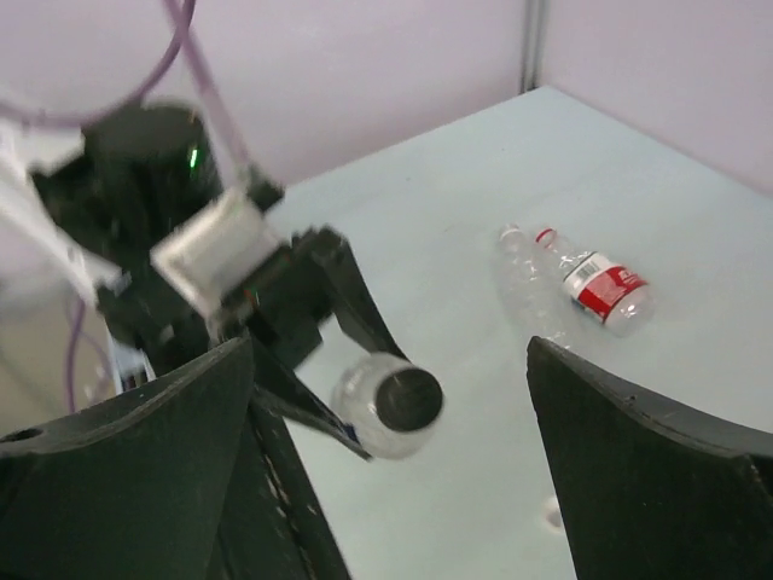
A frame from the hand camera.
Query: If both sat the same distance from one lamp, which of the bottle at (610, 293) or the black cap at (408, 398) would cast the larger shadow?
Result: The bottle
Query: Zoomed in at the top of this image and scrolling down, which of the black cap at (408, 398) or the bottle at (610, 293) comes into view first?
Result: The bottle
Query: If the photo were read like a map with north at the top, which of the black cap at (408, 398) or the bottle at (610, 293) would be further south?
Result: The black cap
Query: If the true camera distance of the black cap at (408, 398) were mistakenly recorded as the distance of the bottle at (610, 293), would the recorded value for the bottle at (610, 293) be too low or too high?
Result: Too low
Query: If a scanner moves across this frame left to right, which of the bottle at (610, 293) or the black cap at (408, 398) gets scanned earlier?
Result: The black cap
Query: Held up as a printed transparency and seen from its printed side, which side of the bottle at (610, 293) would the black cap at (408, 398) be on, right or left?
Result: Left
